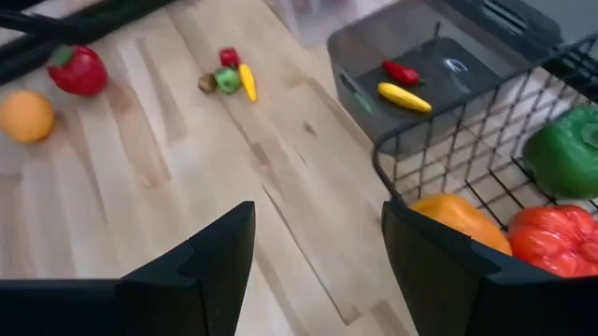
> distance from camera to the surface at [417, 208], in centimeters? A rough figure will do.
Approximately 26 cm.
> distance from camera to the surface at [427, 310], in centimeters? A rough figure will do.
Approximately 8 cm.
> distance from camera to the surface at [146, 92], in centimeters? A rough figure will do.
Approximately 44 cm.
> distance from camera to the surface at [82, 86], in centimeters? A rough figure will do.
Approximately 42 cm.
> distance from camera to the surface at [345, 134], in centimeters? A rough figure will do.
Approximately 36 cm.
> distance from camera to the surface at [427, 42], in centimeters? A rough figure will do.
Approximately 40 cm.
